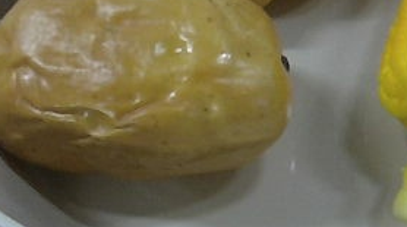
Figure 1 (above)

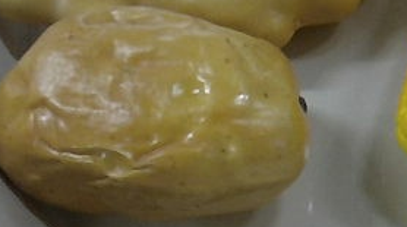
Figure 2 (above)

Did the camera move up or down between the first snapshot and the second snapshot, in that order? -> up
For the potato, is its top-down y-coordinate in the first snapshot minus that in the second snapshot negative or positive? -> negative
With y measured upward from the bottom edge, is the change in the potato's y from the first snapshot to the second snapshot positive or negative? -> negative
